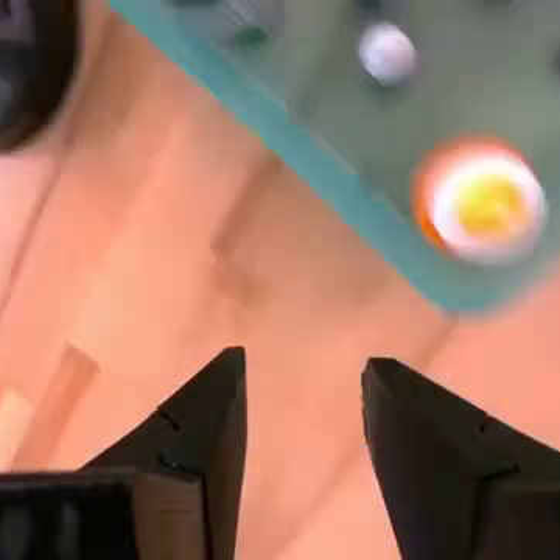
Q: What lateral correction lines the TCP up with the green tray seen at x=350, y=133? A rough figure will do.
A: 3 cm to the right.
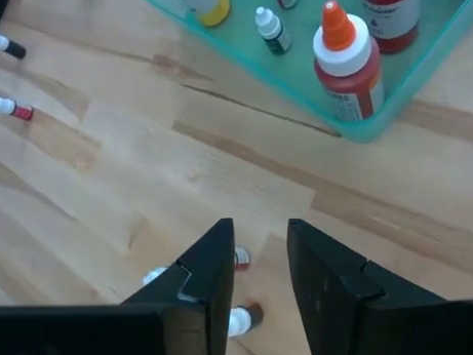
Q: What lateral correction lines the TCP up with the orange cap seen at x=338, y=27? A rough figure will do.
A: 4 cm to the right.
